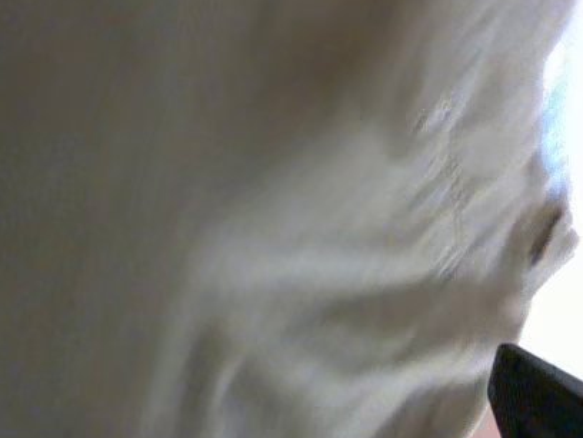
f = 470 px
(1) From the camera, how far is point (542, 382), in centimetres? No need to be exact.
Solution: 8 cm
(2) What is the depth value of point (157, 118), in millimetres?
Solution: 113 mm
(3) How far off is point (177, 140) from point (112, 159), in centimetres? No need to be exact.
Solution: 2 cm
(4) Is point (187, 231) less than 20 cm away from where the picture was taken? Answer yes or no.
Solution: yes
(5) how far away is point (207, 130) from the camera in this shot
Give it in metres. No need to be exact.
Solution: 0.12 m
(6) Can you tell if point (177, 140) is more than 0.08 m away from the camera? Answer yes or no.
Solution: yes
